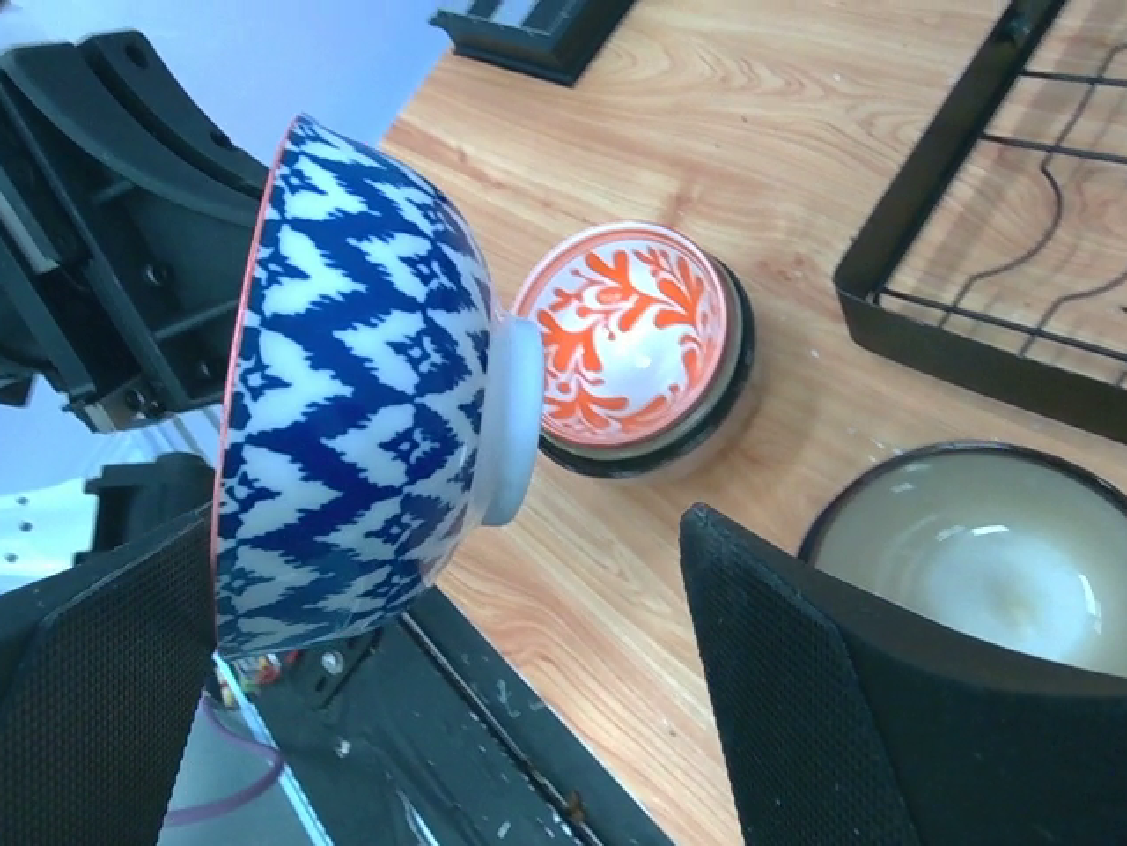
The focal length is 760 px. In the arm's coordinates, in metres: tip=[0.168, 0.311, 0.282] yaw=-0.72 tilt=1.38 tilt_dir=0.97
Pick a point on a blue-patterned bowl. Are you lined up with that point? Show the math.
Blue-patterned bowl: pixel (383, 388)
Going straight down, the gripper lands at: (457, 518)
Error right in the image ~ 0.010 m (as if seen from straight overhead; perspective puts the point's pixel left of the landing spot)
Error up in the image ~ 0.008 m
Image right, in the arm's axes = (cos(yaw), sin(yaw)) = (cos(-0.72), sin(-0.72)) = (0.752, -0.659)
Image up, in the arm's axes = (-sin(yaw), cos(yaw)) = (0.659, 0.752)
Move = error right * image right + error up * image up = 0.010 * (0.752, -0.659) + 0.008 * (0.659, 0.752) = (0.013, -0.001) m
Goal = tip + move = (0.168, 0.311) + (0.013, -0.001) = (0.181, 0.310) m
Distance to move = sqrt(0.013**2 + (-0.001)**2) = 0.013 m
Lined up (within 0.02 m)? 0.013 < 0.02, so yes
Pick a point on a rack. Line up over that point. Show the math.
Rack: pixel (1041, 265)
Going straight down, the gripper lands at: (457, 518)
Error right in the image ~ 0.151 m
Error up in the image ~ 0.178 m
Image right, in the arm's axes = (cos(yaw), sin(yaw)) = (cos(-0.72), sin(-0.72)) = (0.752, -0.659)
Image up, in the arm's axes = (-sin(yaw), cos(yaw)) = (0.659, 0.752)
Move = error right * image right + error up * image up = 0.151 * (0.752, -0.659) + 0.178 * (0.659, 0.752) = (0.231, 0.034) m
Goal = tip + move = (0.168, 0.311) + (0.231, 0.034) = (0.399, 0.345) m
Distance to move = sqrt(0.231**2 + 0.034**2) = 0.233 m
Lined up already (within 0.02 m)? 0.233 >= 0.02, so no
